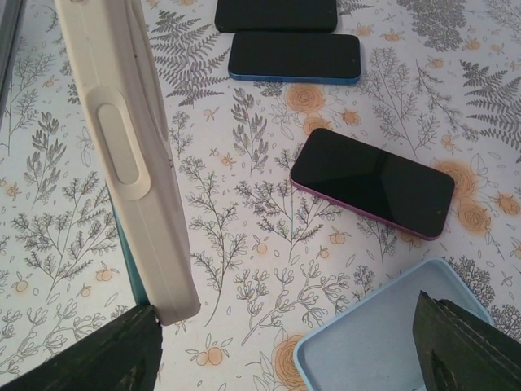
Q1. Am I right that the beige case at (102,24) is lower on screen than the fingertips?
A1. nope

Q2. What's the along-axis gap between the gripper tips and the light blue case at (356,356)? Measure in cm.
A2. about 12.3 centimeters

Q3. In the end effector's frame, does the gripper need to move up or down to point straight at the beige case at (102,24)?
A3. up

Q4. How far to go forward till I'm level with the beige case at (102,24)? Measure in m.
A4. about 0.014 meters

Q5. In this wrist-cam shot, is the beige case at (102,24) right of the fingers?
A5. nope

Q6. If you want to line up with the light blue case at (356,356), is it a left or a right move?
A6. right

